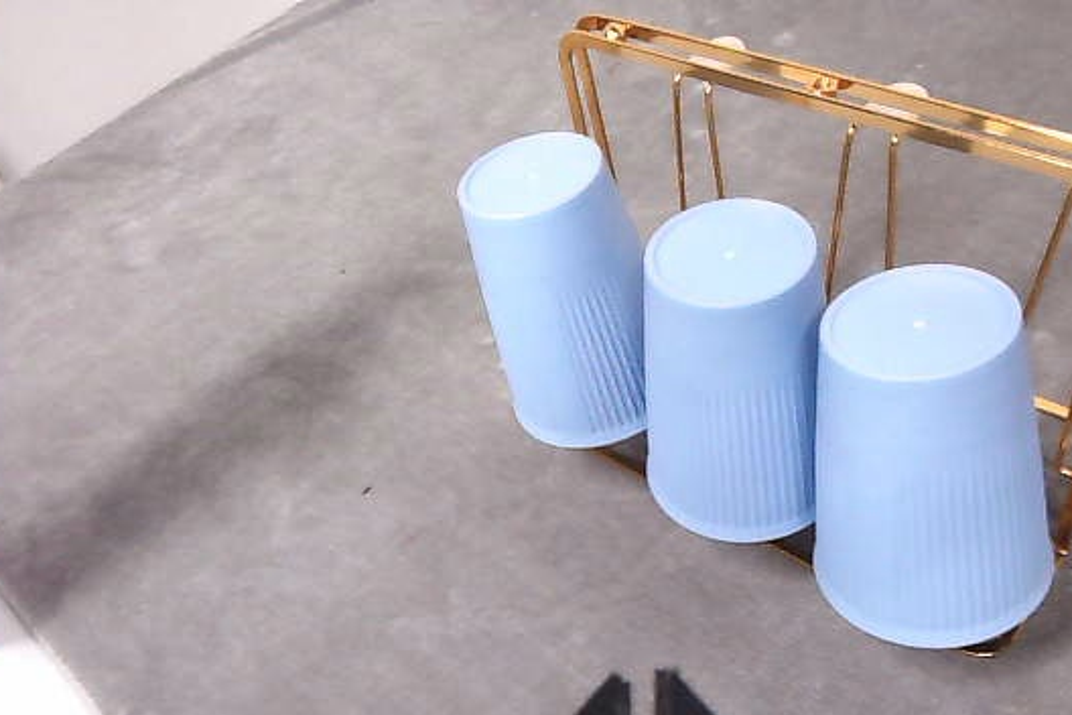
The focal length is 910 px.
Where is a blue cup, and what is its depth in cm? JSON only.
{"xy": [551, 232], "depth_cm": 32.5}
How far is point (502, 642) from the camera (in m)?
0.396
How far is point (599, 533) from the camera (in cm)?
42.0
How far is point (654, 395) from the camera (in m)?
0.324
